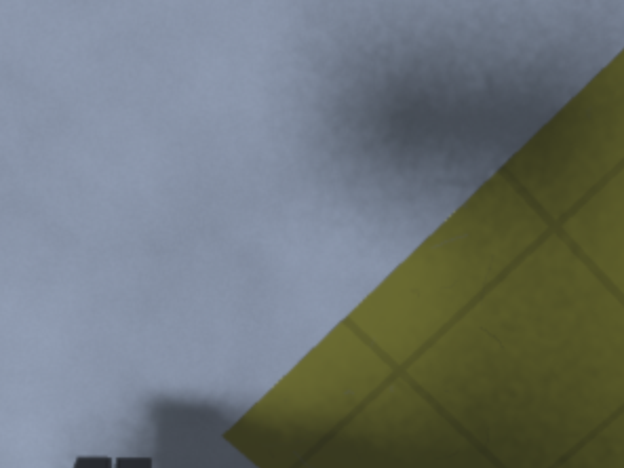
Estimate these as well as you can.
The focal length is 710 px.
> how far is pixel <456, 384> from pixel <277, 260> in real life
approx. 0.062 m
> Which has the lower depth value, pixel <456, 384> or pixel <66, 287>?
pixel <66, 287>
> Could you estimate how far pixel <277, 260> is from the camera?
approx. 0.190 m
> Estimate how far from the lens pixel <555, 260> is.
approx. 0.205 m
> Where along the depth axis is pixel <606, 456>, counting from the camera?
approx. 0.220 m
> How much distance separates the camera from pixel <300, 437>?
approx. 0.201 m
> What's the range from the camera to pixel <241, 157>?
approx. 0.183 m
